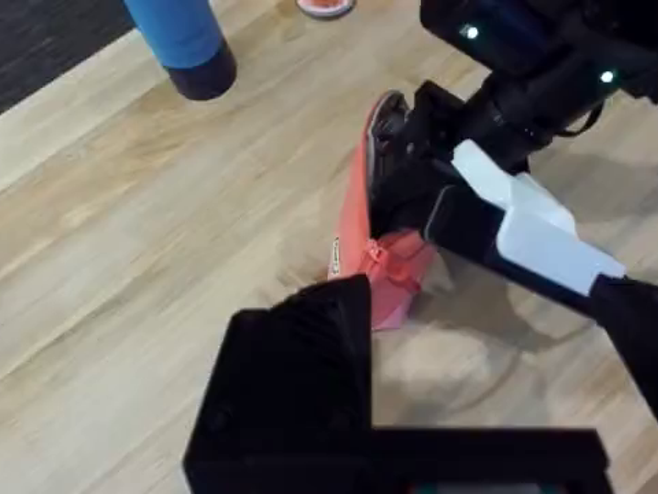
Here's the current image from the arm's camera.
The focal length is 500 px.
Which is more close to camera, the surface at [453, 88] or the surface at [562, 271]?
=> the surface at [562, 271]
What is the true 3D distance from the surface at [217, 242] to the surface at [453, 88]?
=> 31.2 centimeters
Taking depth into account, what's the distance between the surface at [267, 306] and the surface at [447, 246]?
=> 31.3 centimeters
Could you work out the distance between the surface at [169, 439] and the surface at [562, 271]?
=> 39.0 centimeters
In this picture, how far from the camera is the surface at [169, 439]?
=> 47.2 centimeters
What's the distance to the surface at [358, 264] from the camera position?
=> 41.2 centimeters
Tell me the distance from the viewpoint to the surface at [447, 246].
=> 21.6 centimeters
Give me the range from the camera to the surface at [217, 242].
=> 52.9 centimeters
